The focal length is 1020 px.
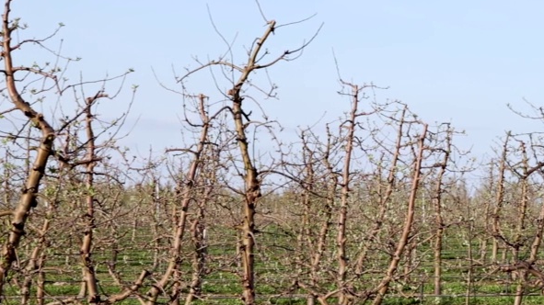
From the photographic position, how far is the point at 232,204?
32547 mm

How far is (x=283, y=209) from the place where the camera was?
35.4m

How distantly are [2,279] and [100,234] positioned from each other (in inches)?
415

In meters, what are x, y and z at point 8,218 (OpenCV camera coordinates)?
(-3.05, 0.78, 12.32)

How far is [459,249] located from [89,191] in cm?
3683

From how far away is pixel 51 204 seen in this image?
501 inches

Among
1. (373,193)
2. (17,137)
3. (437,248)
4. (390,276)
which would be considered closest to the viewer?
(17,137)

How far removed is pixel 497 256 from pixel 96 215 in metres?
23.5

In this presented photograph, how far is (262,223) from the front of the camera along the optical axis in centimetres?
2175

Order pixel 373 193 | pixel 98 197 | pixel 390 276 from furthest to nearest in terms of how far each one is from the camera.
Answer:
pixel 373 193 → pixel 98 197 → pixel 390 276

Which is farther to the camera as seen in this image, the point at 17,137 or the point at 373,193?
the point at 373,193

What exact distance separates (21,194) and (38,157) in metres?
1.10

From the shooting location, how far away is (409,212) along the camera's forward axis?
15313mm

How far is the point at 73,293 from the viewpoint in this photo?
31596 mm

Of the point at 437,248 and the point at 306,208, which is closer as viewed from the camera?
the point at 306,208

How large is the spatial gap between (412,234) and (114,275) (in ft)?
15.7

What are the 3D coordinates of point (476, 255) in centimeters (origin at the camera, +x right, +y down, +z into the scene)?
(816, 414, 4018)

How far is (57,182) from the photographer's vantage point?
16.5 m

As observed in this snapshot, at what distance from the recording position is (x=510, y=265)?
31.3 feet

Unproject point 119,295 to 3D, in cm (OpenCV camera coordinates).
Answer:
(-210, 199, 1436)

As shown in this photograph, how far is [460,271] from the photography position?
3437cm

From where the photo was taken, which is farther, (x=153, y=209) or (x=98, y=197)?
(x=153, y=209)

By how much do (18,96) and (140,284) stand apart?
3.90 meters
